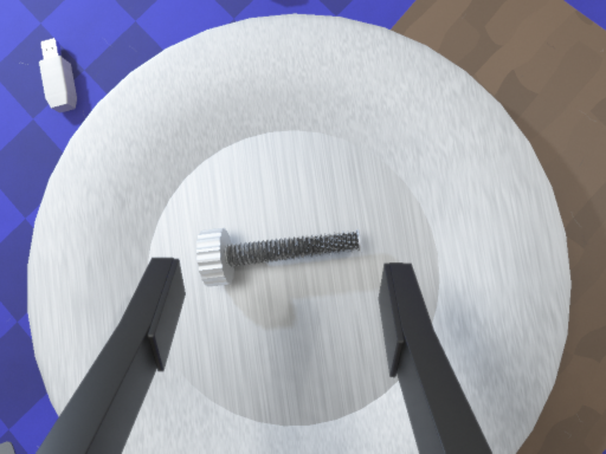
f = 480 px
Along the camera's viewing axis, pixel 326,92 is 25.6 centimetres out.
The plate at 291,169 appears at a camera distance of 26.0 centimetres.
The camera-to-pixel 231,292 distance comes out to 25.6 centimetres.
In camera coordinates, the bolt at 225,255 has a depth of 23.8 centimetres.
